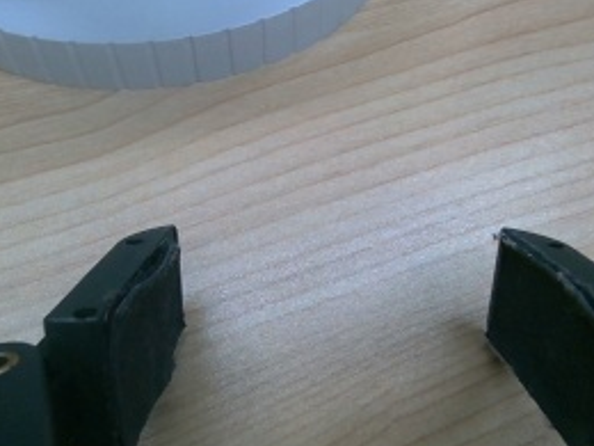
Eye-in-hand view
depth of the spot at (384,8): 163 mm
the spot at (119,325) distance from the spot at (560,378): 64 mm
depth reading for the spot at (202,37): 133 mm
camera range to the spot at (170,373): 95 mm
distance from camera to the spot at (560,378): 73 mm
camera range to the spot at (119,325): 66 mm
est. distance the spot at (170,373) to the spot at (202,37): 88 mm
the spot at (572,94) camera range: 146 mm
